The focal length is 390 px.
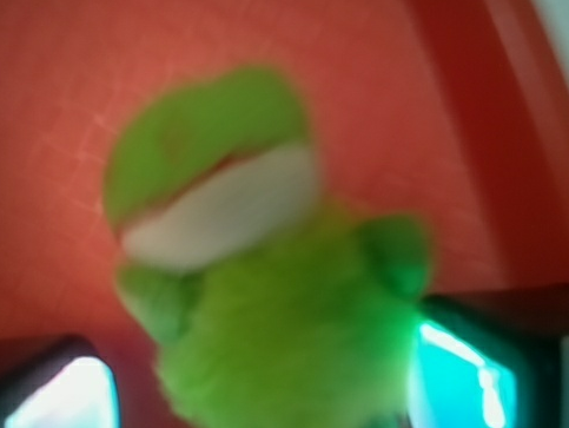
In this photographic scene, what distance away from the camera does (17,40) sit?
0.078 meters

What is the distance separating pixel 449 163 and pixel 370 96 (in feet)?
0.076

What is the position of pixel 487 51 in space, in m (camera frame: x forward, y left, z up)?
(0.083, -0.043, 0.035)

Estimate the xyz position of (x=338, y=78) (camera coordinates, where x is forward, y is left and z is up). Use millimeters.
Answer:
(86, -12, 30)

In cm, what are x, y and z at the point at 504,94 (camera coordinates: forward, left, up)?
(8.3, -4.7, 2.5)

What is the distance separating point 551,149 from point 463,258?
0.029m

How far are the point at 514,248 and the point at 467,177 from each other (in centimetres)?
1.9

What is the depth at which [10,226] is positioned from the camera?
7.7cm

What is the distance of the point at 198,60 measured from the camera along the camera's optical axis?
82 millimetres

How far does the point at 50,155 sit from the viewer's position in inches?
3.08

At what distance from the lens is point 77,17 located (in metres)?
0.080

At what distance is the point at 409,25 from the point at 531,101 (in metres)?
0.031

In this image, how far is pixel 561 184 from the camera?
0.267 feet

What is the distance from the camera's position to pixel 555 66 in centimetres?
8.1

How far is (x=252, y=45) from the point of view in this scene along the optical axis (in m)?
0.084

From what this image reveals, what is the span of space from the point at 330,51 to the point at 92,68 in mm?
52

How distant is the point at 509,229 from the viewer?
0.088m
